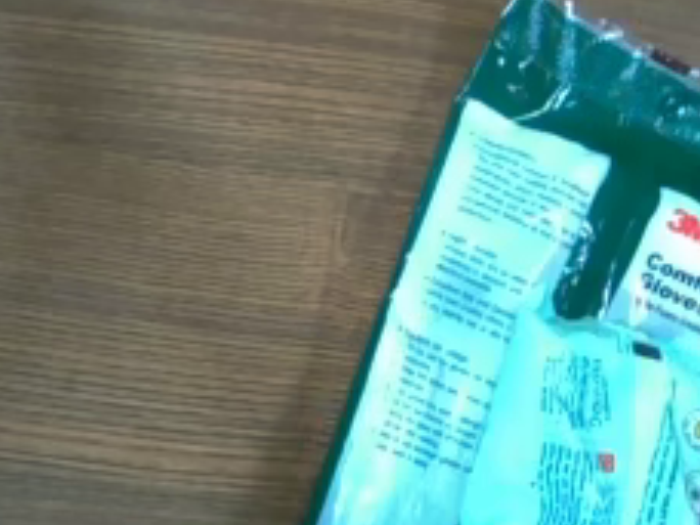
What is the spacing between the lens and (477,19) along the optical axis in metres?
0.34

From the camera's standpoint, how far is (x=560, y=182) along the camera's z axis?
33.0 centimetres

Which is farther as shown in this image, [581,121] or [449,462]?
[581,121]

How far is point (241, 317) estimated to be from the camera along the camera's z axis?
319 millimetres

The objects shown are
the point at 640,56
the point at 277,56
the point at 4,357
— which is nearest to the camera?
the point at 4,357

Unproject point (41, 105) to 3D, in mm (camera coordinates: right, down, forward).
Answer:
(-97, -49, 303)

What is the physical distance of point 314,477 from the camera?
0.33 m

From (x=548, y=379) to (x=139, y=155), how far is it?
0.464ft

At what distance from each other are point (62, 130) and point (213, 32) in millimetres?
58

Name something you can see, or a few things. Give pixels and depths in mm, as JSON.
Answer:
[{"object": "package", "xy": [557, 428], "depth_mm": 300}]

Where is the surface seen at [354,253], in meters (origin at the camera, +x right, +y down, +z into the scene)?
(0.001, -0.004, 0.328)

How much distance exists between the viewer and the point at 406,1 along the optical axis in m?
0.33

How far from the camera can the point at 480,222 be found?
12.66 inches

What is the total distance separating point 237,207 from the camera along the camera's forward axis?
1.045 feet

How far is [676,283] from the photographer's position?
33.9 centimetres

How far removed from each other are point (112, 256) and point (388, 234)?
0.09 metres

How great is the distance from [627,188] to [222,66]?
13.8 centimetres

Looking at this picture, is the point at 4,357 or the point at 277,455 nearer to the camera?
the point at 4,357
